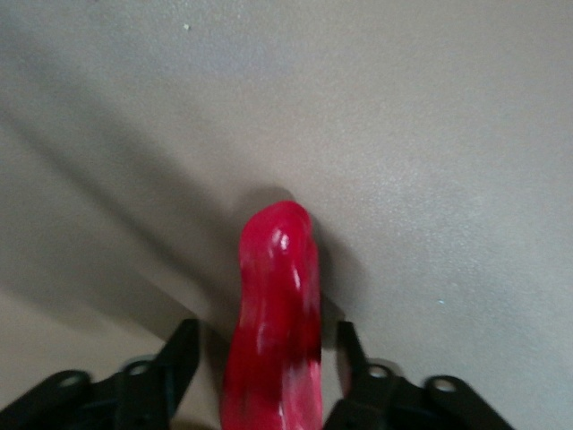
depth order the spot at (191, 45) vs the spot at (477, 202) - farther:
the spot at (477, 202)
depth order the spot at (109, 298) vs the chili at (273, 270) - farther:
the spot at (109, 298)
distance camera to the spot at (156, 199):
0.135 m
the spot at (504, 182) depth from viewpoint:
0.137 m
